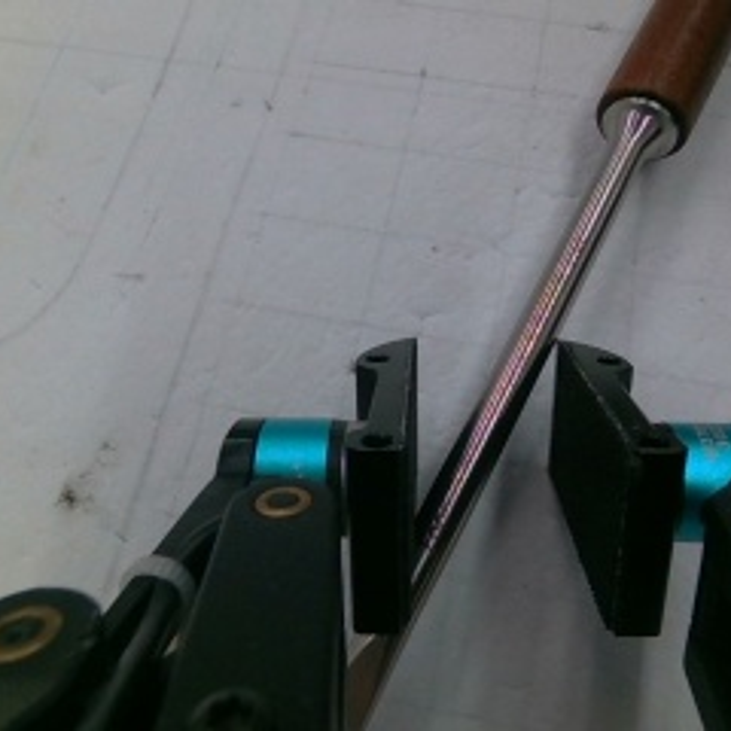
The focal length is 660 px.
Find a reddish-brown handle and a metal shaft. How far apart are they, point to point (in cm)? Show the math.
Reddish-brown handle: at (668, 71), depth ≈ 11.6 cm
Metal shaft: at (641, 129), depth ≈ 11.6 cm
Gap in the image plane ≈ 1.2 cm
Depth gap = 11.6 − 11.6 = 0.0 cm
Total distance = √(gap in the image plane² + depth gap²) = √(1.2² + 0.0²) = 1.2 cm
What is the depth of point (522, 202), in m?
0.129
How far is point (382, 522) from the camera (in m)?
0.073
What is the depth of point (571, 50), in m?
0.143
